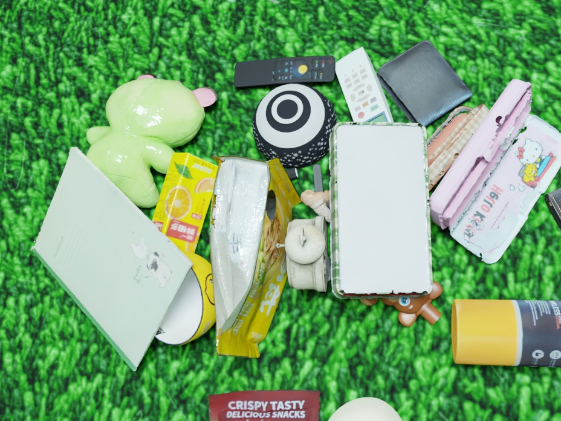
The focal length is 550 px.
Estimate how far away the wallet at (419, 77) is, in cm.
77.2
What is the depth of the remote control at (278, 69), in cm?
80.2
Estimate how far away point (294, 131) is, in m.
0.73
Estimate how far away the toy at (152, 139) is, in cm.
77.5
